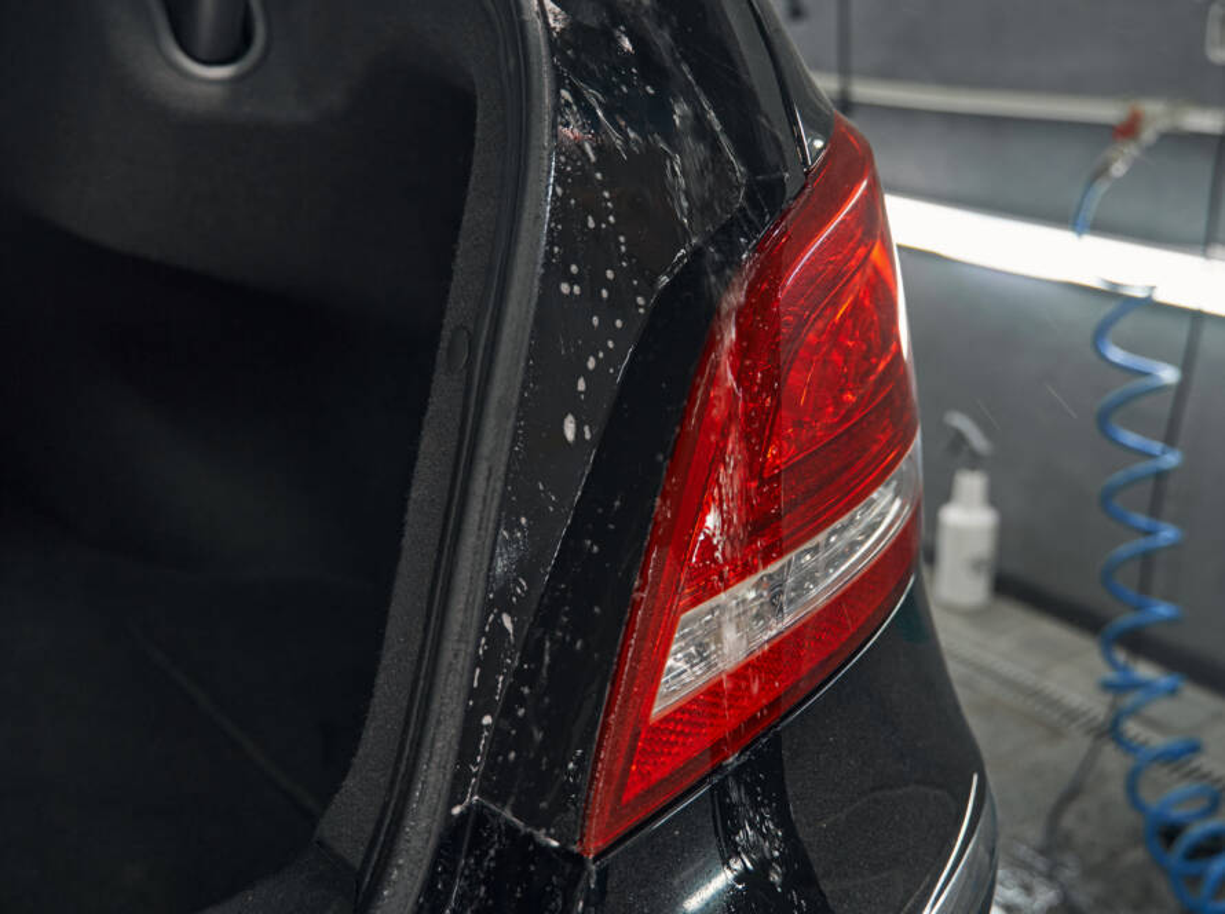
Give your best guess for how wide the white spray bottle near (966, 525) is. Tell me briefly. Approximately 0.09m.
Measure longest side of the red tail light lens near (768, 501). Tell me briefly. 0.47m end to end.
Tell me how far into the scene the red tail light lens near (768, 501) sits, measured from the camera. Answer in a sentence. The depth is 1.11m.
